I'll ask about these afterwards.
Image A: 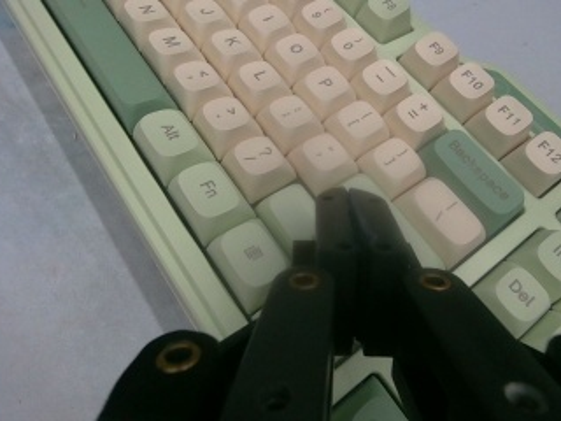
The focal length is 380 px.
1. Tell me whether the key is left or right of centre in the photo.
right
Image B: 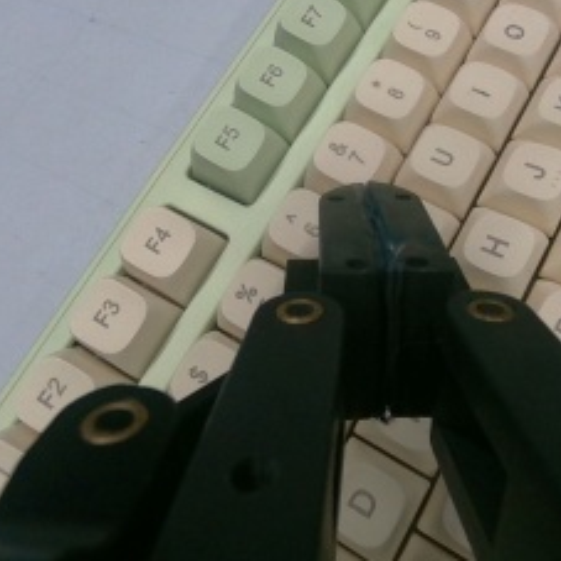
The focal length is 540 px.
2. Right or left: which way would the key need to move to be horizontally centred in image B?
right
